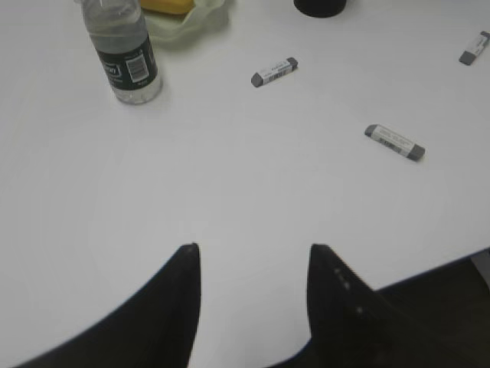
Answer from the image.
the eraser at (381, 134) axial distance ahead of gripper (millimeters): 306
the eraser at (381, 134) side relative to gripper (left/right): right
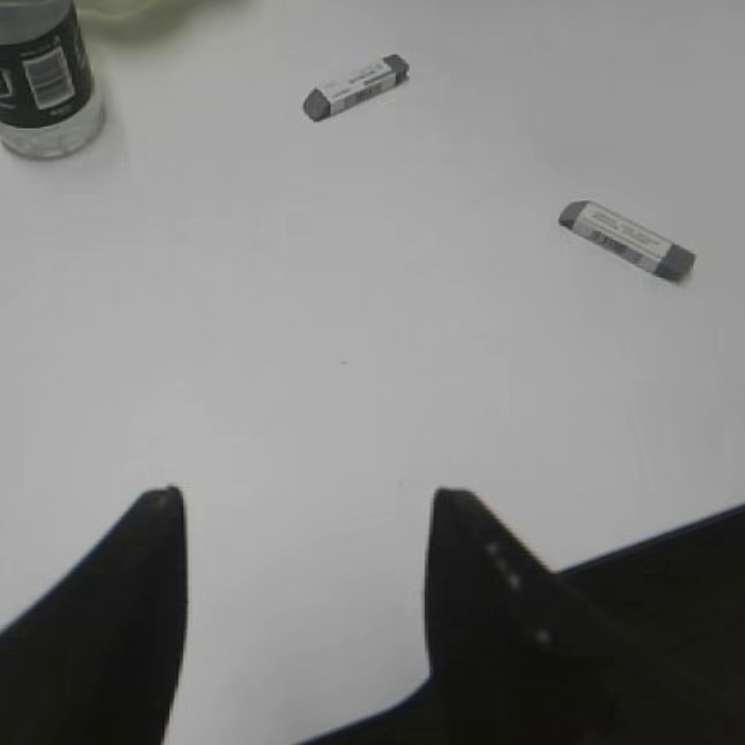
the eraser at (591, 221) axial distance ahead of gripper (millimeters): 310
the eraser at (591, 221) side relative to gripper (left/right): right
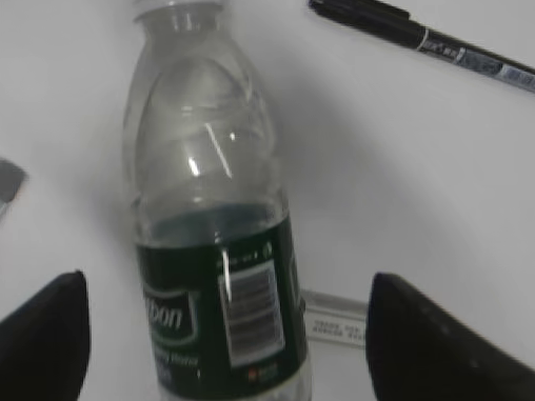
the black pen axial distance ahead of gripper (millimeters): 132
the black pen side relative to gripper (left/right): right
